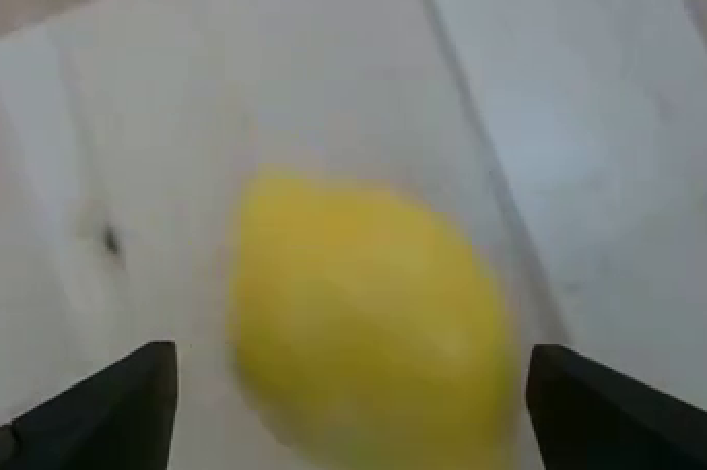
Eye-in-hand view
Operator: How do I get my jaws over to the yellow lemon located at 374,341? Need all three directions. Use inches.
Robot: 0.1 in to the right, 0.1 in up, 0.2 in forward.
